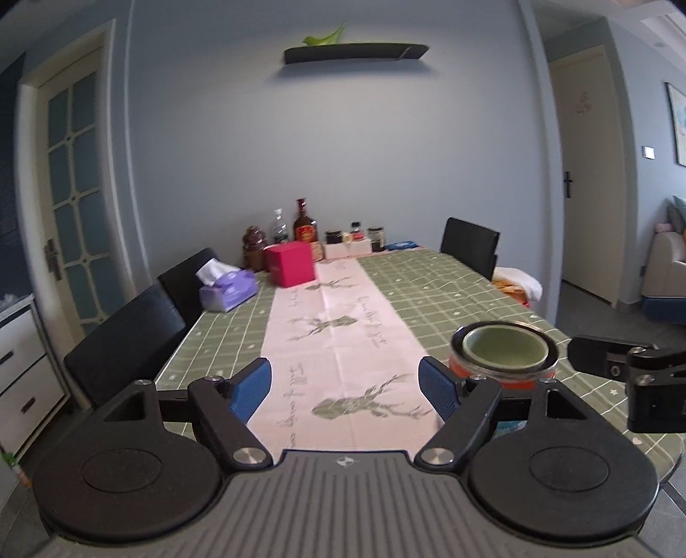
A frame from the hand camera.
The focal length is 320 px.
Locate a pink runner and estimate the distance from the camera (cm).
(339, 326), 68.2 cm
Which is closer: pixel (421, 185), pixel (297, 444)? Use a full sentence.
Of the two, pixel (421, 185) and pixel (297, 444), the one nearest the camera is pixel (297, 444).
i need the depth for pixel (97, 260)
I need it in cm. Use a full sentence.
Relative to the camera, pixel (97, 260) sits at a depth of 137.4 cm.
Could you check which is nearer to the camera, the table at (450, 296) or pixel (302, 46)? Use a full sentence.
When the table at (450, 296) and pixel (302, 46) are compared by distance to the camera, the closer is the table at (450, 296).
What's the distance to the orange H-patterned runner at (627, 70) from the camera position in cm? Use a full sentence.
This image doesn't seem to have an orange H-patterned runner in it.
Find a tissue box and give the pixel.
(227, 292)
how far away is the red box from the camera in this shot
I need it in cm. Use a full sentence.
In this image, the depth of the red box is roughly 98.2 cm.
